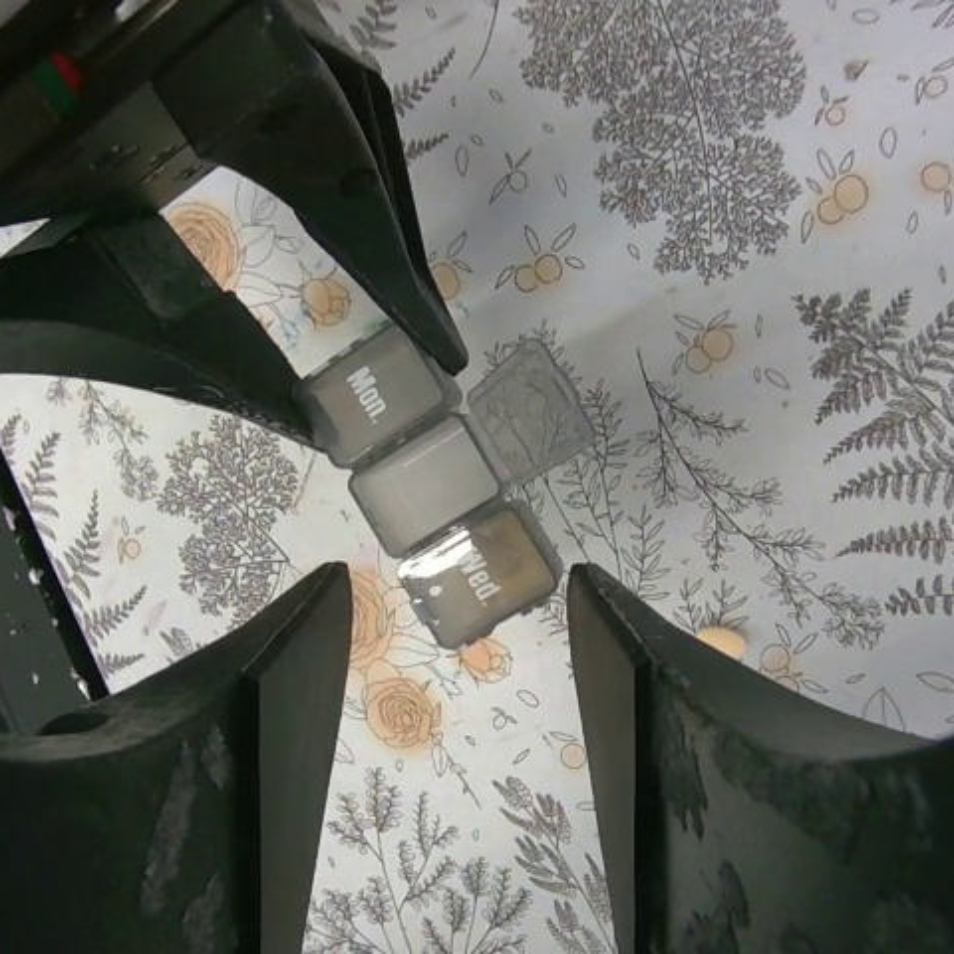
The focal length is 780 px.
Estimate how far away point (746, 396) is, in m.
0.252
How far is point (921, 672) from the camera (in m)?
0.247
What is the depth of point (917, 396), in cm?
24.1
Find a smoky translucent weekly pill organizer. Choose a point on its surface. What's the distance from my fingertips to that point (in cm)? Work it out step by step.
Where the fingertips would meet: at (453, 587), depth ≈ 14.9 cm
Smoky translucent weekly pill organizer: at (436, 468), depth ≈ 20.8 cm
Ahead = object depth - fingertip depth = 20.8 - 14.9 = 5.9 cm
Right of the fingertips ≈ -0.5 cm
Down from the fingertips ≈ -2.4 cm
Straight-line distance = √(ahead² + right² + down²) = √(5.9² + (-0.5)² + (-2.4)²) = 6.4 cm
